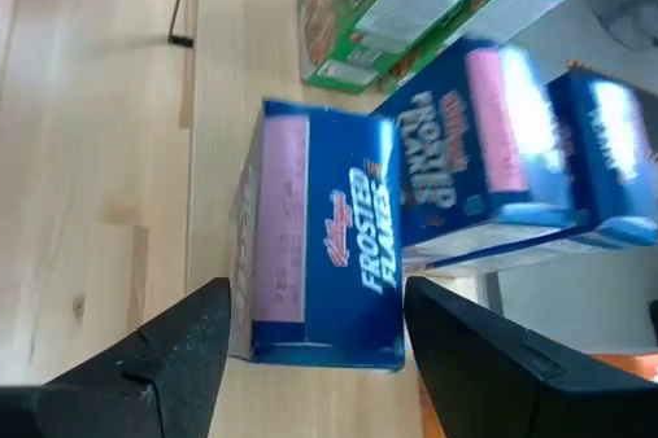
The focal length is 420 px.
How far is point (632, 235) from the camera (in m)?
0.173
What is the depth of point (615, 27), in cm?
249.8
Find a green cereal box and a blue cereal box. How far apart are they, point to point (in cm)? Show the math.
Green cereal box: at (361, 31), depth ≈ 22.3 cm
Blue cereal box: at (314, 262), depth ≈ 10.3 cm
Difference across the image ≈ 11.8 cm
Depth difference = 22.3 - 10.3 = 12.0 cm
Total distance = √(difference across the image² + depth difference²) = √(11.8² + 12.0²) = 16.8 cm
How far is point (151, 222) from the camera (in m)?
0.358
